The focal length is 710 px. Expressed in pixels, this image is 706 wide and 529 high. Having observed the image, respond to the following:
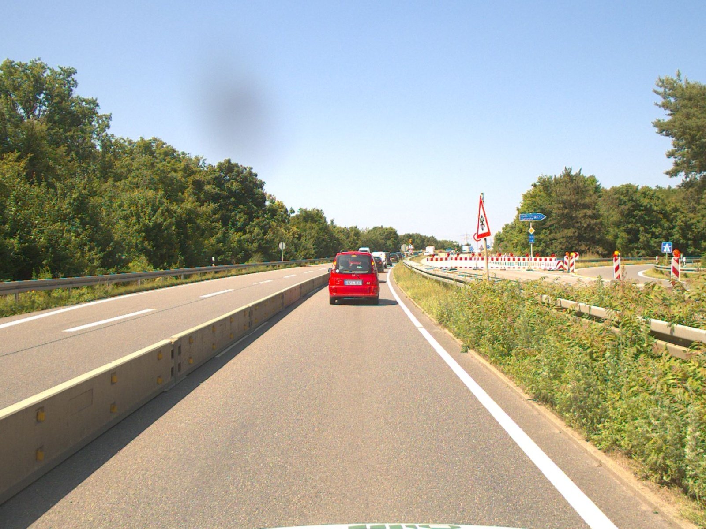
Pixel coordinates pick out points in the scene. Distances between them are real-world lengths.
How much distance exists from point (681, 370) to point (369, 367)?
4.71 metres

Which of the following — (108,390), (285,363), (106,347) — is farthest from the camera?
(106,347)

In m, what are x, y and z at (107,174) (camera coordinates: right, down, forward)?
(-22.67, -7.93, 66.23)

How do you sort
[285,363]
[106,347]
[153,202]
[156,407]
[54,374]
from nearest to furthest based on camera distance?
1. [156,407]
2. [54,374]
3. [285,363]
4. [106,347]
5. [153,202]

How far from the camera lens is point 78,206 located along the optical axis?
36.3 m

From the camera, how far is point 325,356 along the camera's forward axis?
10868 millimetres

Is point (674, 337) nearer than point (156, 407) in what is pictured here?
Yes

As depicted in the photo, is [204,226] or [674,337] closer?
[674,337]

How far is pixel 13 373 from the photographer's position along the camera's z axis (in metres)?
9.29

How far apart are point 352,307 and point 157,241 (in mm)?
28102

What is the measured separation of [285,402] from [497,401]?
7.40 feet

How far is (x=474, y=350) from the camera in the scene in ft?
37.3

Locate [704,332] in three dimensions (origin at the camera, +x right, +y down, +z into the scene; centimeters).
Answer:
(294, 54, 592)

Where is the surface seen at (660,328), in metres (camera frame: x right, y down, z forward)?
(2.94, 0.58, 6.77)

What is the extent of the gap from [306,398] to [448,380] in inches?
79.5

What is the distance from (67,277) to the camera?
27.0m

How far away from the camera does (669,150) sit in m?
57.1

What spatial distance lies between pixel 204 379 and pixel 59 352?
11.2ft

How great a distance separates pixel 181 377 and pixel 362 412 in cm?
275

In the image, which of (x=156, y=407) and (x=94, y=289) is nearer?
(x=156, y=407)

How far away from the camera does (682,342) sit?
6.43m

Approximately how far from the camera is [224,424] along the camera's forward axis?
257 inches

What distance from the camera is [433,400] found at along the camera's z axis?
7753 mm
